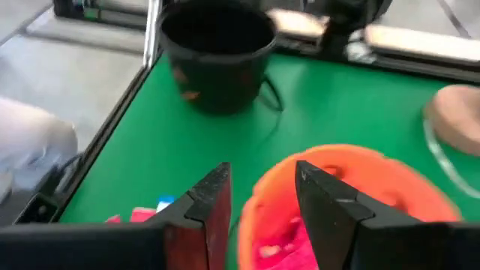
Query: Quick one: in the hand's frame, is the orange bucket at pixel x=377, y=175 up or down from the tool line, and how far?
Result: 6.5 cm down.
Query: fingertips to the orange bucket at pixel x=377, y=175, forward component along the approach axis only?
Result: Approximately 11.1 cm.
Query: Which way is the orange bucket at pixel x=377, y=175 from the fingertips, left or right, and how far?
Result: 12.5 cm to the right.
